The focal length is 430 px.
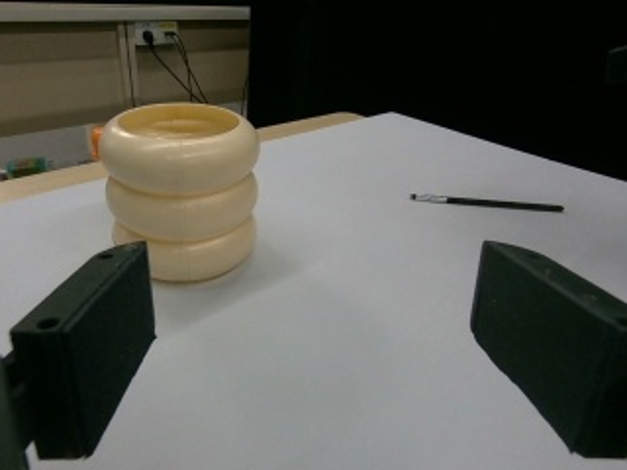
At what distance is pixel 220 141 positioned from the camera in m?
0.250

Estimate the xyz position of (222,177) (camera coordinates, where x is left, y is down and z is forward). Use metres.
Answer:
(0.055, -0.035, 0.253)

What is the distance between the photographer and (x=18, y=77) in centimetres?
136.9

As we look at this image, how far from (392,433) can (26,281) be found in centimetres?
24.6

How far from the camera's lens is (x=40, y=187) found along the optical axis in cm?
42.4

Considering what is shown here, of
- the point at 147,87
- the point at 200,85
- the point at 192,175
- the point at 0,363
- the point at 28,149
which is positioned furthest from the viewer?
the point at 28,149

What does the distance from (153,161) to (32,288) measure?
12.3 centimetres

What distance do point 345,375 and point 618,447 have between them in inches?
6.65

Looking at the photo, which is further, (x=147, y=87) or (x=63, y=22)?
(x=147, y=87)

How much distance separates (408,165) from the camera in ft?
1.690

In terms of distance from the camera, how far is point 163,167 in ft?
0.774

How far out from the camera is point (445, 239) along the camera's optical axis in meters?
0.373

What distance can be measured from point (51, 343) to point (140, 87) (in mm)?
1825

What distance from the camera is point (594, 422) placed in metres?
0.073

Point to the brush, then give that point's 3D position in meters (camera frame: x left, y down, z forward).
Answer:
[486,204], at (-0.171, -0.030, 0.437)

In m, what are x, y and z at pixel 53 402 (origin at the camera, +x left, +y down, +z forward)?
(0.040, 0.026, 0.063)

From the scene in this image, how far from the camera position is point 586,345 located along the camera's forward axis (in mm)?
73

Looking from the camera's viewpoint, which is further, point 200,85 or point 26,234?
point 200,85
